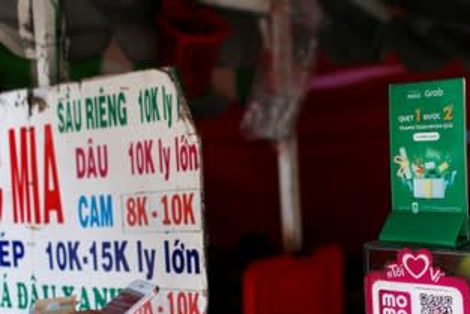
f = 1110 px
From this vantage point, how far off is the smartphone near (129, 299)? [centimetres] Around 151.3 centimetres.
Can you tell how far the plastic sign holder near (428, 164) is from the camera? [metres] Approximately 1.440 metres.
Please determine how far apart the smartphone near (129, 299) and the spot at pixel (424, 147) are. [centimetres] approx 45.0 centimetres
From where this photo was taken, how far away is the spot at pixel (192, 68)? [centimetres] Roughly 208.1 centimetres from the viewpoint.
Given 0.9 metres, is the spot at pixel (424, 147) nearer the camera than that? no
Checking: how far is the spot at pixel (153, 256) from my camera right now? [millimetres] About 1615 millimetres.
